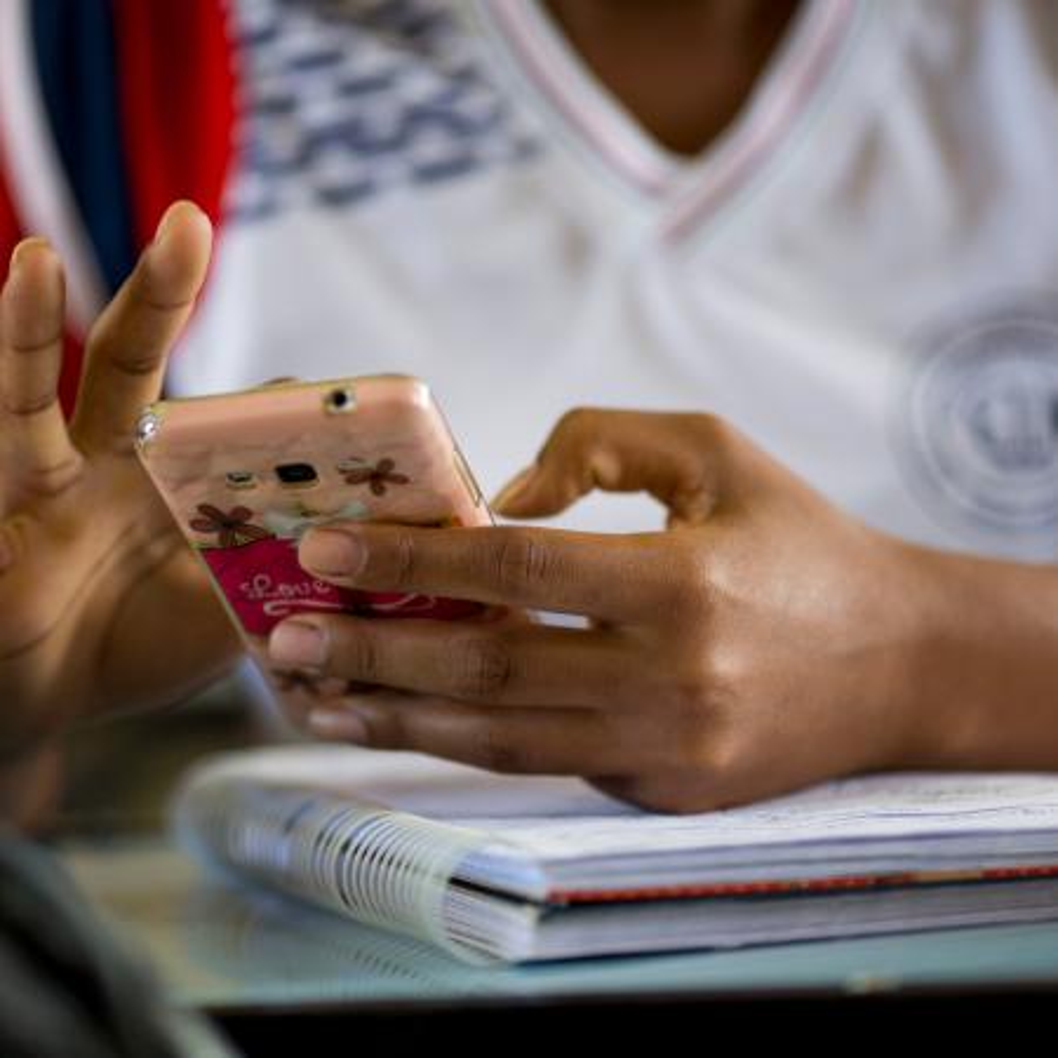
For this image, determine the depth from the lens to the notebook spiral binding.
around 61.5 cm
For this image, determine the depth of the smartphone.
around 58.1 cm
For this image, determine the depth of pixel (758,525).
around 64.0 cm
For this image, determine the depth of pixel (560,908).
around 53.9 cm
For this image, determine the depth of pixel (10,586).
around 65.2 cm
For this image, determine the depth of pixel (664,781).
around 63.0 cm
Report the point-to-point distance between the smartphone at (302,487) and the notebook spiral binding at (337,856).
around 9.7 cm
